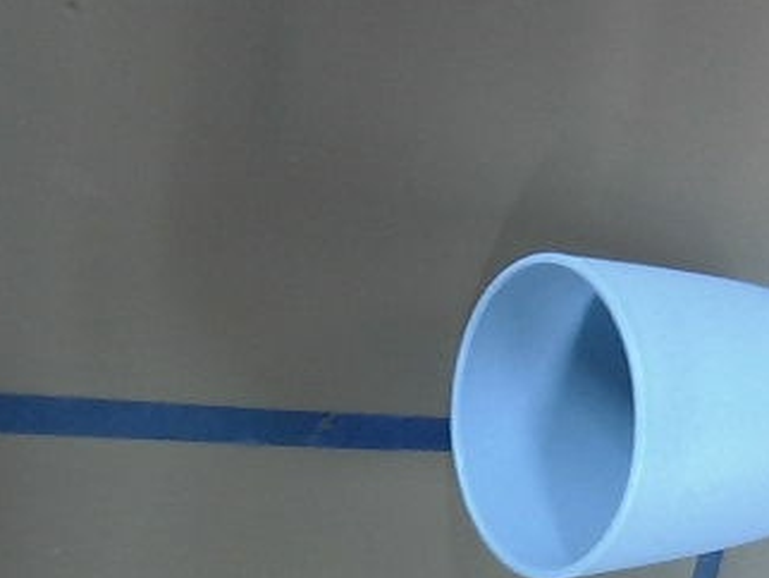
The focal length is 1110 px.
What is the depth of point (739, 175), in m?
0.32
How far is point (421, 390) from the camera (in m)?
0.30
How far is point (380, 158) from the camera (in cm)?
28.0
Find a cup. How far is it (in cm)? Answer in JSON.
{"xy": [650, 414], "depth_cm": 23.0}
